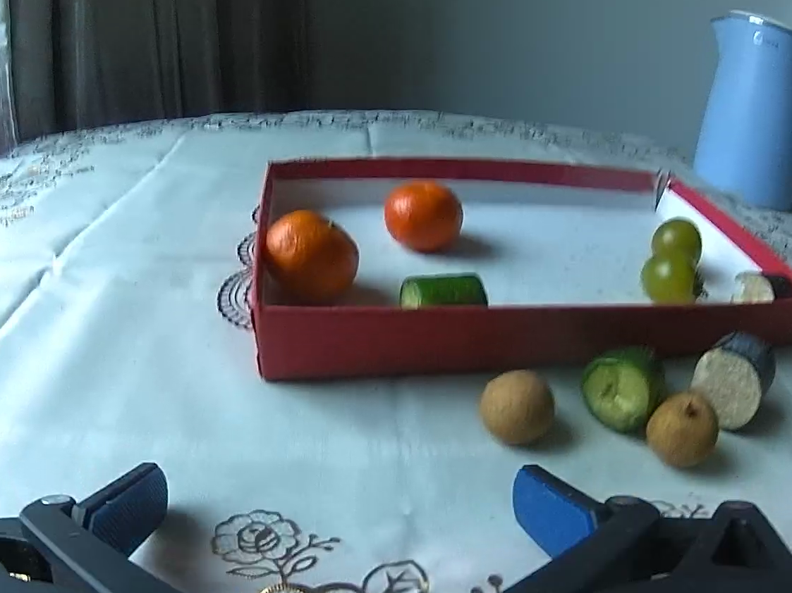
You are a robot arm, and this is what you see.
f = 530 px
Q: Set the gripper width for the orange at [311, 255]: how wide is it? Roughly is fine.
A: 5 cm
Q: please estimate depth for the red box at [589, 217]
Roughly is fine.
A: 35 cm
